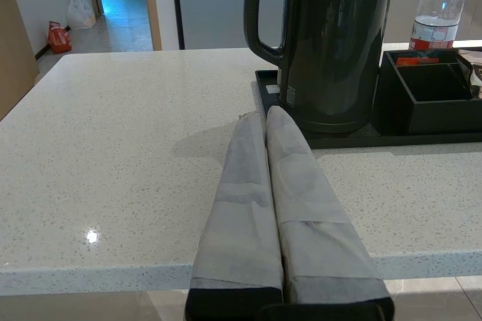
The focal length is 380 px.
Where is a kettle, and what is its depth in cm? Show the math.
Pixel: (324, 57)
Edges: (244, 10), (382, 41)
Apparent size = sqrt((382 - 244)^2 + (41 - 10)^2) = 141 px
Physical size ≈ 18.8 cm
Depth = focal length * physical size / apparent size = 380 * 18.8 / 141 = 50.7 cm
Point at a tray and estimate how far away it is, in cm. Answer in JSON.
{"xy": [376, 135], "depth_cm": 55.3}
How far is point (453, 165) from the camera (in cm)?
49.4
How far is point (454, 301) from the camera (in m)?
1.270
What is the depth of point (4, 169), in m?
0.504
